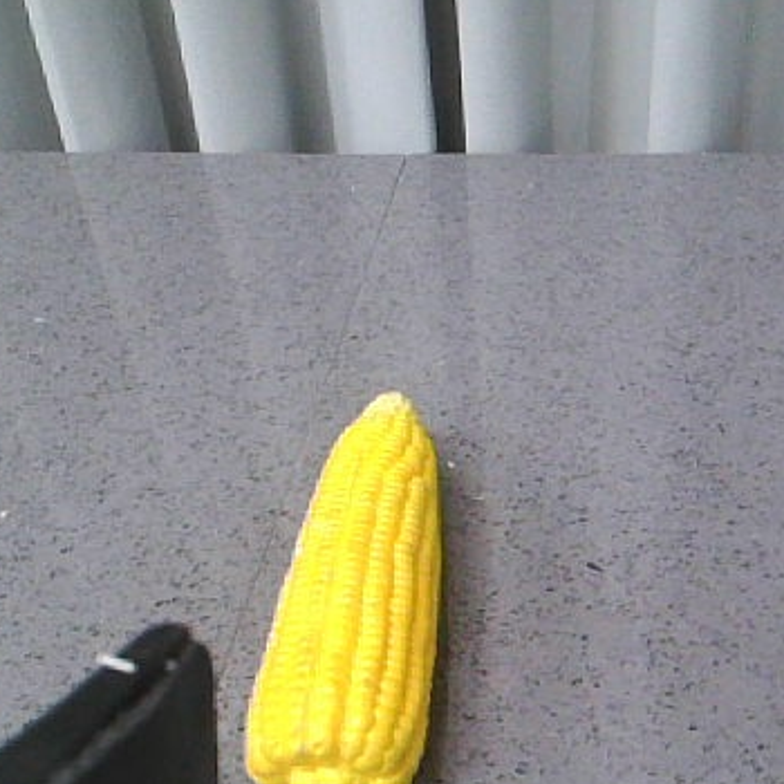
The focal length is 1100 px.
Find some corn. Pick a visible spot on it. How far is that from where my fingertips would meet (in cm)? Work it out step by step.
Where the fingertips would meet: pixel (525, 695), depth ~ 11.7 cm
Corn: pixel (337, 720), depth ~ 30.0 cm
Forward = object depth - fingertip depth = 30.0 - 11.7 = 18.3 cm
Right of the fingertips ~ -4.6 cm
Down from the fingertips ~ 5.7 cm
Total distance = sqrt(forward**2 + right**2 + down**2) = sqrt(18.3**2 + (-4.6)**2 + 5.7**2) = 19.7 cm
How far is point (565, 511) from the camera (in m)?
0.424
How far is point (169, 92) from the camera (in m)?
0.717
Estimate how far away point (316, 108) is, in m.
0.714
